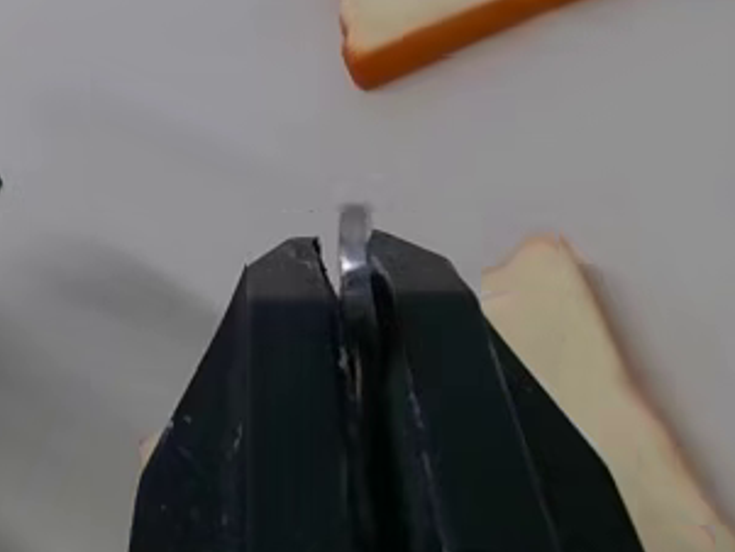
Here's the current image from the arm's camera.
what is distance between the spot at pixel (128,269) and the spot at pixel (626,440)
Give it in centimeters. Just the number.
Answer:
15.4
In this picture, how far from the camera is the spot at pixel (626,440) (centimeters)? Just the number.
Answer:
19.3
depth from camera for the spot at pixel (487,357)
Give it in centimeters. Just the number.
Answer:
7.6
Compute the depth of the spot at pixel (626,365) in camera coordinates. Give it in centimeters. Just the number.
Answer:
21.4
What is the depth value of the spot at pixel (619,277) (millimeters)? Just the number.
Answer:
228
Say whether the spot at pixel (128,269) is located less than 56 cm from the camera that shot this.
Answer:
yes
